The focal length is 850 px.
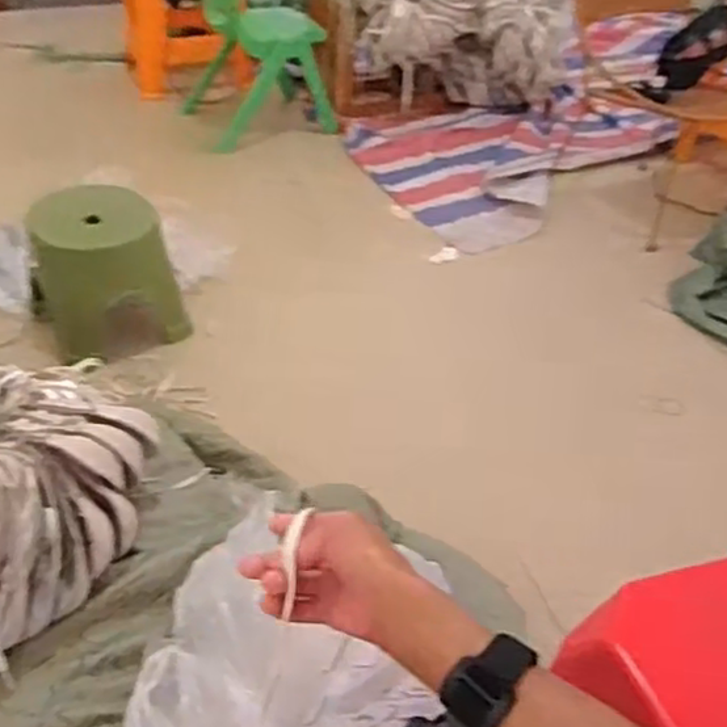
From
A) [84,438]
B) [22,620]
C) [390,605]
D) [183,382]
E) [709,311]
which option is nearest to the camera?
[390,605]

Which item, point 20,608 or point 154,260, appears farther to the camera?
point 154,260

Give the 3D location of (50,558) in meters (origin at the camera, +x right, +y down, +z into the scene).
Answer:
(-0.337, 0.210, 0.867)

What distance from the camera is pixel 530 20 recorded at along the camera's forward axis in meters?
2.63

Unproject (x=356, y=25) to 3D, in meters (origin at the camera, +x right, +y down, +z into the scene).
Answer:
(-0.035, -0.933, 2.531)

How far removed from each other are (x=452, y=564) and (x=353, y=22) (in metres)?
1.89

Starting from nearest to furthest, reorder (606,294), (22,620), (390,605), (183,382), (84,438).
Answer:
(390,605) < (22,620) < (84,438) < (183,382) < (606,294)

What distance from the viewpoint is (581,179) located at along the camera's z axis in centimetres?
219.3

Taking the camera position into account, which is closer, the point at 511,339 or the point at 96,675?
the point at 96,675

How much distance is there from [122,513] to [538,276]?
1.28 metres

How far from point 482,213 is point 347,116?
775mm

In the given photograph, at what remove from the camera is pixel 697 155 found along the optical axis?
236.5cm

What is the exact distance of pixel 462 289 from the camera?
1943mm

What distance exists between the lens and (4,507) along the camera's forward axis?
2.759 feet

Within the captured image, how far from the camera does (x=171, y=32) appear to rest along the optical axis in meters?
2.68

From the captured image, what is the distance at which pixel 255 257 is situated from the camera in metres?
1.95

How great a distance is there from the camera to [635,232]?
205.9 cm

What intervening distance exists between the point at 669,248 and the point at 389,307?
2.118 ft

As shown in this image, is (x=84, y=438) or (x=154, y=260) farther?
(x=154, y=260)

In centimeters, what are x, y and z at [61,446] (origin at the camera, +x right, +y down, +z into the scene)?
(-34.0, 9.5, 92.0)

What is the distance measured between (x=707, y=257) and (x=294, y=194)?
3.180 ft

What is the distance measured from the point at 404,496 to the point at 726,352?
74.9 cm

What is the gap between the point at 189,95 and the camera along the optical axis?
270.1cm
